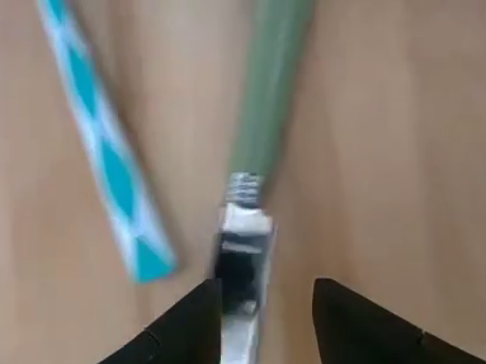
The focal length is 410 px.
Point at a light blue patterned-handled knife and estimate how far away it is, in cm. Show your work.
Position in the image: (147, 254)
Edge pixels: (84, 145), (121, 130)
Size in pixels = sqrt((121 - 84)^2 + (145 - 130)^2) = 40 px
Actual size: about 1.3 cm
Distance from the camera = focal length * actual size / size in pixels = 410 * 1.3 / 40 = 13.3 cm
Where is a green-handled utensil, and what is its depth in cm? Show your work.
Position in the image: (264, 75)
Edge pixels: (222, 221), (274, 230)
Size in pixels = sqrt((274 - 222)^2 + (230 - 221)^2) = 53 px
Actual size: about 1.6 cm
Distance from the camera = focal length * actual size / size in pixels = 410 * 1.6 / 53 = 12.4 cm
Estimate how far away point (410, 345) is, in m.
0.07
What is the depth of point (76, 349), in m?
0.14
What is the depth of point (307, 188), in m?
0.12
